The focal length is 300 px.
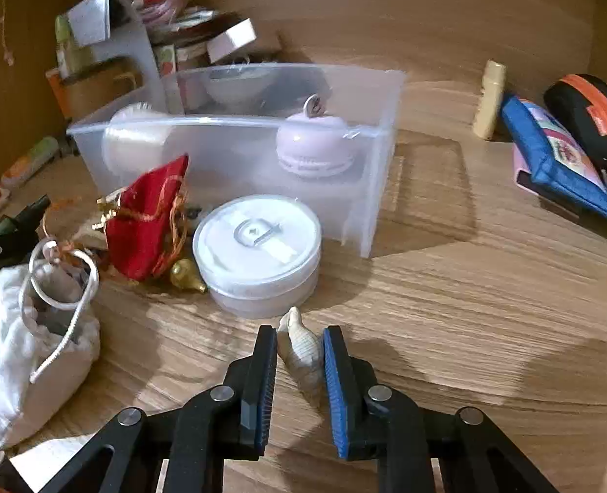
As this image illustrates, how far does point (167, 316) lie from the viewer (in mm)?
146

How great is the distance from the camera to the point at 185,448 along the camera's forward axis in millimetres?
50

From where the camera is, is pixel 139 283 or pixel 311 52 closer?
pixel 139 283

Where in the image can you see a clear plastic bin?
(349,181)

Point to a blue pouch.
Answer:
[561, 166]

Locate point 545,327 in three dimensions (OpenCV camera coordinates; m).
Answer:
(0.144, 0.045, 0.131)

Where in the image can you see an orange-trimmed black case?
(594, 123)

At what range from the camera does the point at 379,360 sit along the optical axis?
0.128m

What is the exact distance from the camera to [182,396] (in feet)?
0.376

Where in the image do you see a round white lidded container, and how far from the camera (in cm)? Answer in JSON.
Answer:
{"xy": [257, 254], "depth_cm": 13.8}

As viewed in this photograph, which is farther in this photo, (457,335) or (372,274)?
(372,274)

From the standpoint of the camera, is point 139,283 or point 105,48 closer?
point 139,283

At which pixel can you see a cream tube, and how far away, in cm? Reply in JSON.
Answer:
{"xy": [489, 101], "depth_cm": 27.3}

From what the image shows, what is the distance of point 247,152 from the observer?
0.154 m

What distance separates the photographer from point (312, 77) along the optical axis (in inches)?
10.02

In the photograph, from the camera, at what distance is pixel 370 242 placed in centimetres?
16.7

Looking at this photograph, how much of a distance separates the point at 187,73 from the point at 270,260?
280 millimetres

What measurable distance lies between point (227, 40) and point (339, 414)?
0.396m

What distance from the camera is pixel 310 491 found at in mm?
87

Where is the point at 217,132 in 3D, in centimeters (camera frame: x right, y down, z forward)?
(-4.6, -6.2, 15.1)

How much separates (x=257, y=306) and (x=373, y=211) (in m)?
0.074

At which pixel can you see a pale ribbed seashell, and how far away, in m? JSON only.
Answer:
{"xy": [301, 353], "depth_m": 0.111}

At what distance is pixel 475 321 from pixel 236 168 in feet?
0.516
